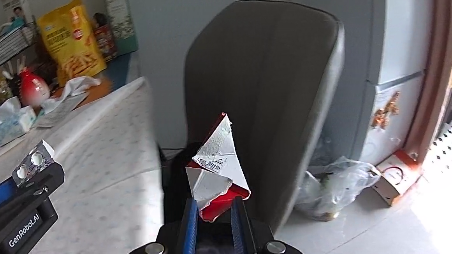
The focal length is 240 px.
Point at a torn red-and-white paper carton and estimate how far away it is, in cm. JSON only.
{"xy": [215, 172], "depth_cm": 15.0}
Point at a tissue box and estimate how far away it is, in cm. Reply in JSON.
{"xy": [18, 125], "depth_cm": 48.6}
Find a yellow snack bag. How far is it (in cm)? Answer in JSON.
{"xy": [70, 41], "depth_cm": 65.2}
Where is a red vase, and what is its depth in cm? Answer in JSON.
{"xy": [33, 90], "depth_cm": 58.9}
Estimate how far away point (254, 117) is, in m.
0.566
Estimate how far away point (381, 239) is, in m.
0.803
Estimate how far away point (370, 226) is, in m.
0.864
